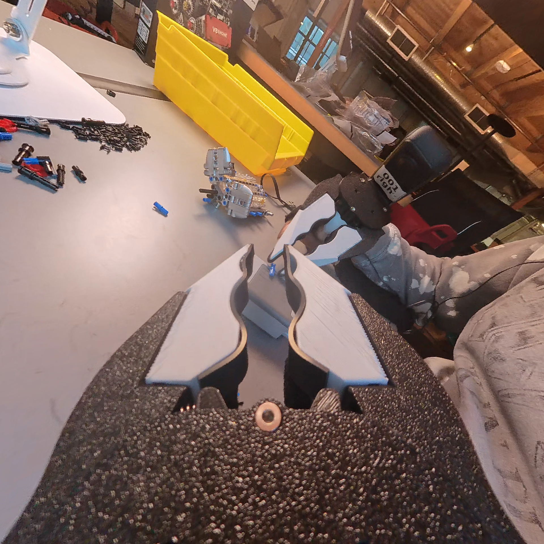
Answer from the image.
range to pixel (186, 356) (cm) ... 7.0
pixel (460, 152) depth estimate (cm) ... 478.5
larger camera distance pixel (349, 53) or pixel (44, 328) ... pixel (349, 53)
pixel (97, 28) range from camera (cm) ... 144.3
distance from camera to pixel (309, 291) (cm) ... 9.7
